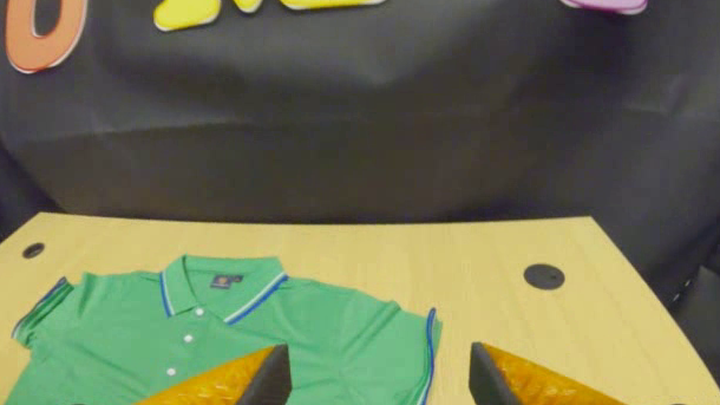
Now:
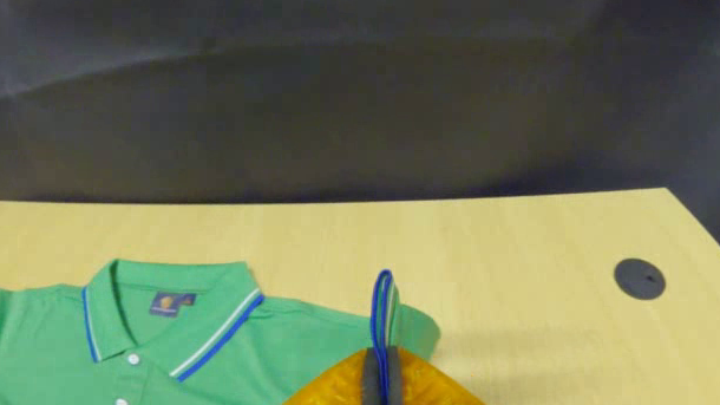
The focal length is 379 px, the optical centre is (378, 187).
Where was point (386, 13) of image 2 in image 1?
[369, 102]
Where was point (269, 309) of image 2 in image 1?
[291, 284]
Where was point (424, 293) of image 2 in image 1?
[390, 284]
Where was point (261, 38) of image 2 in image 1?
[292, 115]
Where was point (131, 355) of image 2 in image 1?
[198, 310]
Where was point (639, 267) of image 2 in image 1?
[545, 269]
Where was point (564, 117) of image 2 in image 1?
[495, 165]
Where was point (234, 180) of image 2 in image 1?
[269, 207]
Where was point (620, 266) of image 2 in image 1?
[530, 268]
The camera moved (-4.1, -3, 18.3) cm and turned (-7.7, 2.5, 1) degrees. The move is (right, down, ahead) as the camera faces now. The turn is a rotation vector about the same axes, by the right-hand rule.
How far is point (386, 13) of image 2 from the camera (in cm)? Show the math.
Same point in image 1: (369, 102)
Lens distortion: too large to triangulate
Depth by eye ≈ 27.9 cm
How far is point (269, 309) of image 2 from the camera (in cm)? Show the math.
Same point in image 1: (291, 284)
Lens distortion: too large to triangulate
Depth by eye ≈ 27.1 cm
